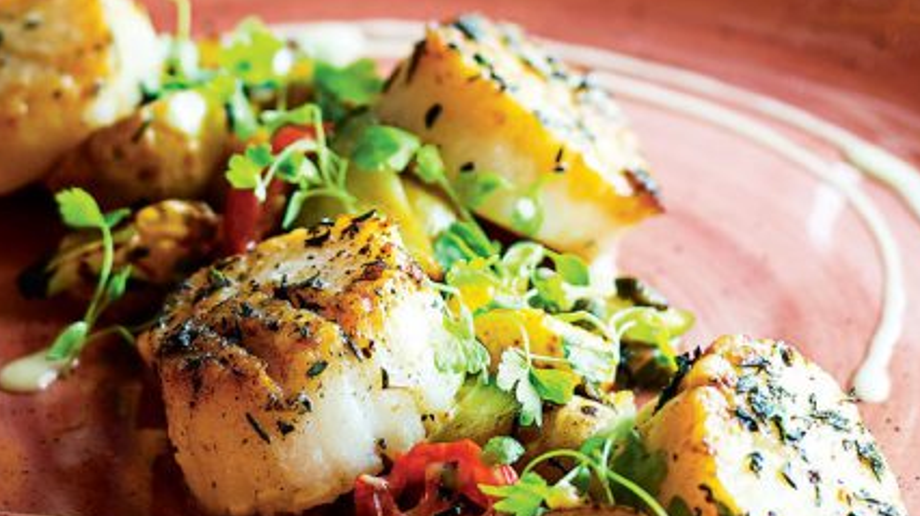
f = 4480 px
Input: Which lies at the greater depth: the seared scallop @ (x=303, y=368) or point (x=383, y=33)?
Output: point (x=383, y=33)
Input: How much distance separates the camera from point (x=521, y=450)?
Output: 0.609 m
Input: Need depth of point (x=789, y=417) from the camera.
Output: 0.612 m
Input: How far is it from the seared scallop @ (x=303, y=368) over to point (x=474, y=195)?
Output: 0.061 m
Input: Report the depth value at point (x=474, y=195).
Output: 0.657 m
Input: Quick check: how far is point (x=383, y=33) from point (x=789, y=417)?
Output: 0.148 m
